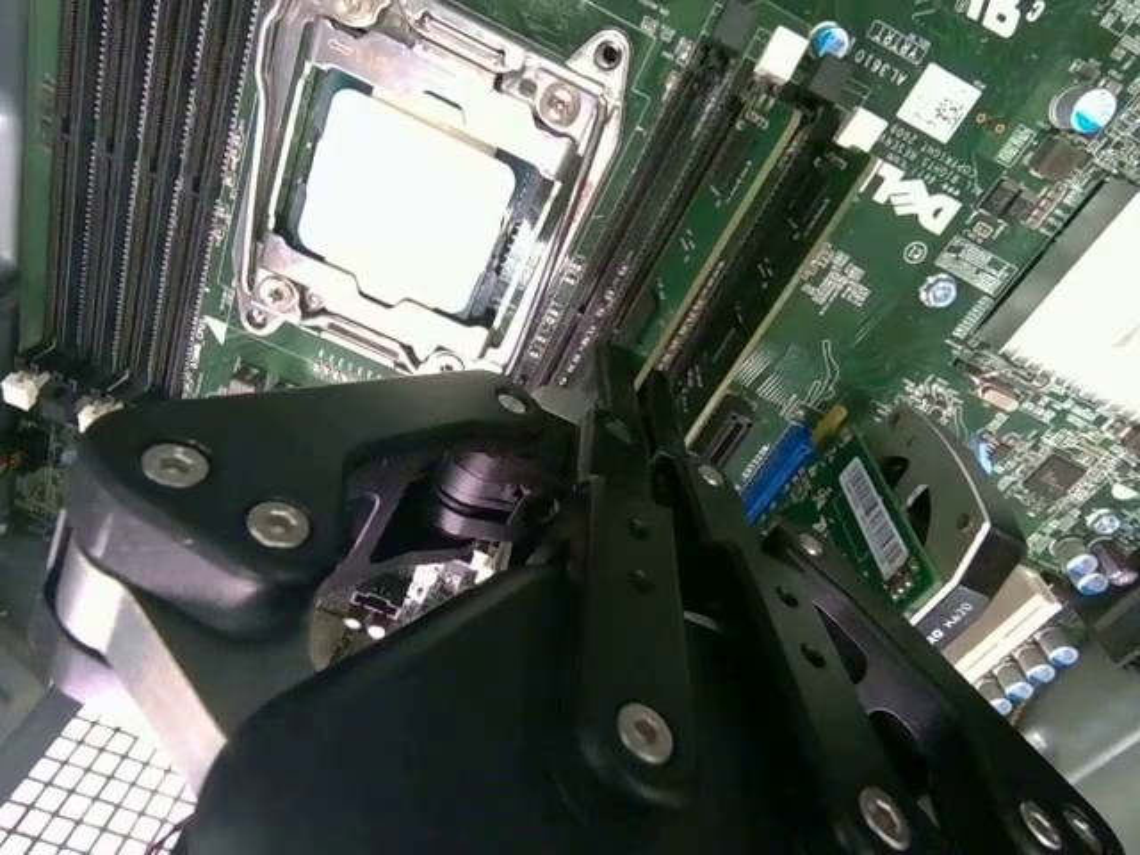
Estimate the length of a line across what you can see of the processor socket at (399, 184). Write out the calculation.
Real size ≈ 7.7 cm
Endpoints: (257, 163), (586, 213)
Apparent size = √((586 - 257)² + (213 - 163)²) = 333 px
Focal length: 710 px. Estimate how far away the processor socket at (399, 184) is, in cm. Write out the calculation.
Depth = focal length · real size / apparent size = 710 · 7.7 / 333 = 16.4 cm
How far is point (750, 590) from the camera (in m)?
0.09
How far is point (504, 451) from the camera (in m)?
0.11
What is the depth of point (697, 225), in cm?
16.2
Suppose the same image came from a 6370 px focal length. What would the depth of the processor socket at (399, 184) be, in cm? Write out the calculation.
Depth = focal length · real size / apparent size = 6370 · 7.7 / 333 = 147.3 cm
